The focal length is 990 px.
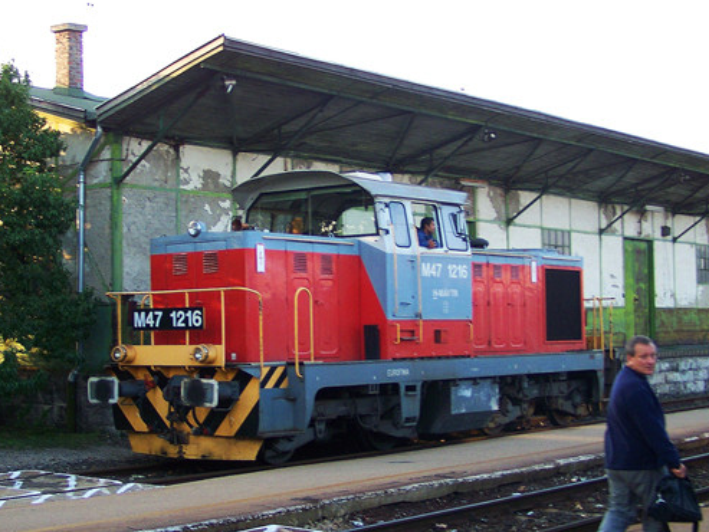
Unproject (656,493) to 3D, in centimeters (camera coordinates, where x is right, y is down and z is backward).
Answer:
(192, 145, -641)

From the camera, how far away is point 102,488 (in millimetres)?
10485

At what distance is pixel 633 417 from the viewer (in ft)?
20.9

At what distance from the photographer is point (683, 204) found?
2855 centimetres

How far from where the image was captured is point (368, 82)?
15.8 meters

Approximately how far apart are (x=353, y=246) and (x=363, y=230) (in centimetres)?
29

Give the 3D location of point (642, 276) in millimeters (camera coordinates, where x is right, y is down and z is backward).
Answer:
(7893, 294, -27608)

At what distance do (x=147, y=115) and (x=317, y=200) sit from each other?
150 inches

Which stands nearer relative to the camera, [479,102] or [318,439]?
[318,439]

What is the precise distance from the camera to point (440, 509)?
9604 mm

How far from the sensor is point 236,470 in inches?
458

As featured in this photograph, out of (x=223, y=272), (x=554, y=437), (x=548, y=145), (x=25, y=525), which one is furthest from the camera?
(x=548, y=145)

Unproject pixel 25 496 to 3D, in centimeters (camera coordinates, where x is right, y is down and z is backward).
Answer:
(-333, 233, -993)

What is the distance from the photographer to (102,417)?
1564cm

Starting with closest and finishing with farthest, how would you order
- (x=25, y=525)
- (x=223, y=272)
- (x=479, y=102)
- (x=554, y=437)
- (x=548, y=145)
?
(x=25, y=525)
(x=223, y=272)
(x=554, y=437)
(x=479, y=102)
(x=548, y=145)

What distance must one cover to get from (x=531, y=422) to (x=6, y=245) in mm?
8842

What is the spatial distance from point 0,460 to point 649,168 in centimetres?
1742

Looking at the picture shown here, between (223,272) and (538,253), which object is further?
(538,253)

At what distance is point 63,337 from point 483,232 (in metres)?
11.0

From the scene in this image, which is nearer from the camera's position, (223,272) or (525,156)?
(223,272)

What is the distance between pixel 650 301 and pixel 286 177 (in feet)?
56.3

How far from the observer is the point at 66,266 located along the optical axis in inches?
632

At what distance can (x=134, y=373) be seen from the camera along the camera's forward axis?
12408mm
